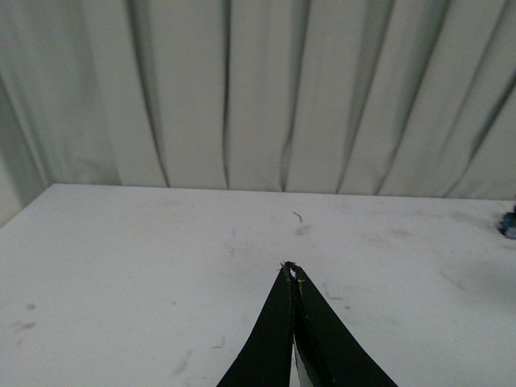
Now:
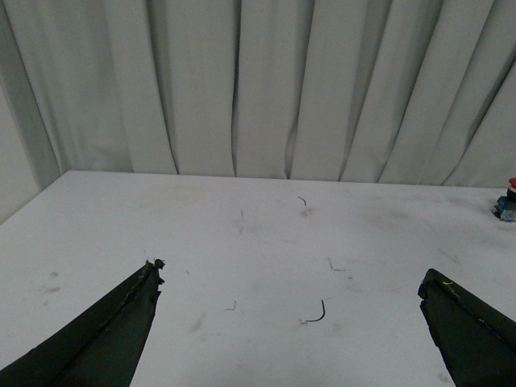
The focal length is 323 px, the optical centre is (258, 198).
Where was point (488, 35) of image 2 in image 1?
[497, 43]
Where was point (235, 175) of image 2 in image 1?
[228, 188]
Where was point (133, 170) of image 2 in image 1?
[121, 183]
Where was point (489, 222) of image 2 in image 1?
[494, 241]
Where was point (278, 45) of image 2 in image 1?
[271, 54]
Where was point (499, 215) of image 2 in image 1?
[504, 232]
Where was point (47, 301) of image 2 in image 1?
[21, 340]
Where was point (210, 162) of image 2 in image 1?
[201, 175]
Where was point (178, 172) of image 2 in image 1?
[168, 185]
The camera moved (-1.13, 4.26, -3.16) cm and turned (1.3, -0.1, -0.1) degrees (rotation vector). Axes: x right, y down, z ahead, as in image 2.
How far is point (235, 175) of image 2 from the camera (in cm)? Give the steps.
Match in image 1: (228, 188)
Lens distortion: small
Corrected for the turn = (228, 188) rotated by (-1.3, 0.1, 0.1) degrees = (229, 195)
Disparity in y = 195 - 175 = 20 px
Pixels from centre = 195 - 198 = -3 px
Depth = (focal length * move down - pixels from centre * move ahead) / disparity = (323 * 4.26 - (-3) * (-3.16)) / 20 = (1375.98 - 9.48) / 20 = 1366.5 / 20 = 68.3 cm
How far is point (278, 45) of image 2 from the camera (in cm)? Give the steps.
Match in image 1: (271, 54)
Lens distortion: small
Corrected for the turn = (271, 54) rotated by (-1.3, 0.1, 0.1) degrees = (272, 63)
Disparity in y = 63 - 45 = 18 px
Pixels from centre = 63 - 198 = -135 px
Depth = (focal length * move down - pixels from centre * move ahead) / disparity = (323 * 4.26 - (-135) * (-3.16)) / 18 = (1375.98 - 426.6) / 18 = 949.38 / 18 = 52.7 cm
